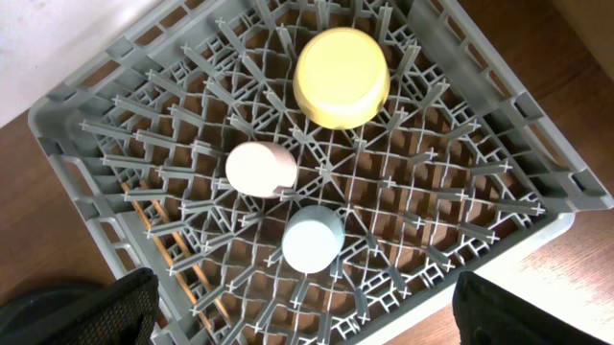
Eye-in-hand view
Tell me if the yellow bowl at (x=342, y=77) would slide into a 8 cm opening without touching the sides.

No

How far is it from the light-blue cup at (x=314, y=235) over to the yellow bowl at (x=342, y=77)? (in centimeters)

Close to 17.5 cm.

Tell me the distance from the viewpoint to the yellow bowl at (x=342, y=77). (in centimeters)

34.5 cm, roughly.

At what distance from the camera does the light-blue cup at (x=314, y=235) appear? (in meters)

0.328 m or so.

